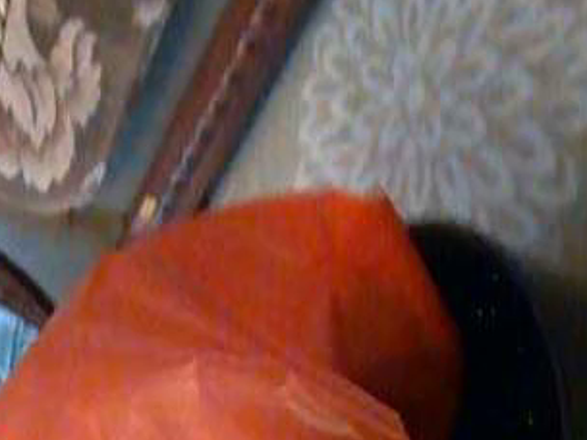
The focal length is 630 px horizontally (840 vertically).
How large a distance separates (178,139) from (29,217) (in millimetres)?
227

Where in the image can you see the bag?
(190,435)

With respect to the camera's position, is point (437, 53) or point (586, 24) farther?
point (437, 53)

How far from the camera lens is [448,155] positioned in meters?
0.710

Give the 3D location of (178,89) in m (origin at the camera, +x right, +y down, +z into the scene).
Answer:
(-0.152, -0.128, 0.860)

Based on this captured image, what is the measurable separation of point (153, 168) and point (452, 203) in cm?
44.1

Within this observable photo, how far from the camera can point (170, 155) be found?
0.908m

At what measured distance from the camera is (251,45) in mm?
842

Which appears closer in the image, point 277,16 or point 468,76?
point 468,76

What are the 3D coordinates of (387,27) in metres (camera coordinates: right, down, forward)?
(0.118, -0.177, 0.815)

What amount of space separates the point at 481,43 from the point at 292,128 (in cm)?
31.8

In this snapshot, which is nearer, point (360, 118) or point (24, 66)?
point (24, 66)

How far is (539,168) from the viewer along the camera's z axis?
0.621 metres

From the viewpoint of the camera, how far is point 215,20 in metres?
0.823

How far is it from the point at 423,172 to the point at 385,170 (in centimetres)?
6.1

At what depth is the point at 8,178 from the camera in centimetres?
76.2

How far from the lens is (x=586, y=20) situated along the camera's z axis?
0.609 meters

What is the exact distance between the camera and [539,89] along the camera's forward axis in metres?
0.635
